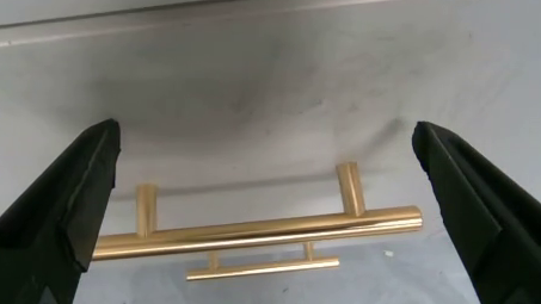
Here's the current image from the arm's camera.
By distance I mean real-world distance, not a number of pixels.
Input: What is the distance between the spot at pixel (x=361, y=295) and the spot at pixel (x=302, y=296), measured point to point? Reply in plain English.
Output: ~0.09 meters
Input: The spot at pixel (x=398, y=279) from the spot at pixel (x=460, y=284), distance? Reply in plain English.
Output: About 0.09 meters apart.
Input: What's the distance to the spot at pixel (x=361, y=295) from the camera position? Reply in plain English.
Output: The spot at pixel (x=361, y=295) sits about 0.61 meters away.
